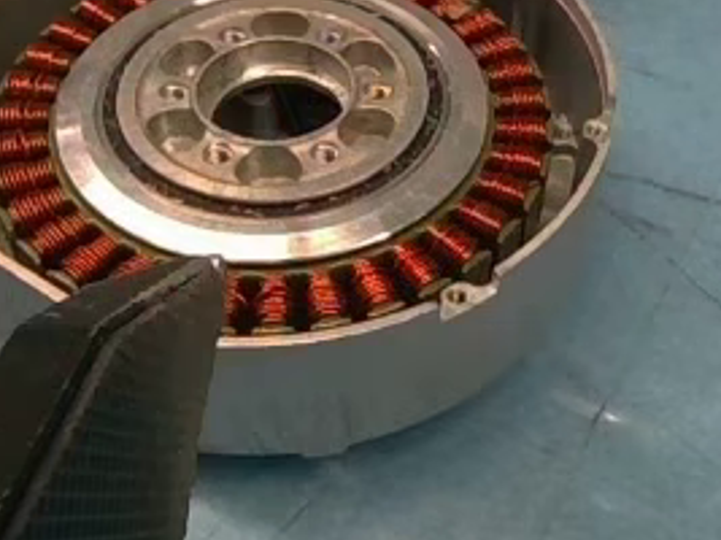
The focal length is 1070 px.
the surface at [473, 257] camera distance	13.9 centimetres.
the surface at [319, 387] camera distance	13.1 centimetres.
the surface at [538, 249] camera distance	13.2 centimetres.
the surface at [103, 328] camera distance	7.9 centimetres.
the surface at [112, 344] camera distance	7.8 centimetres.
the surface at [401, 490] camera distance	14.7 centimetres.
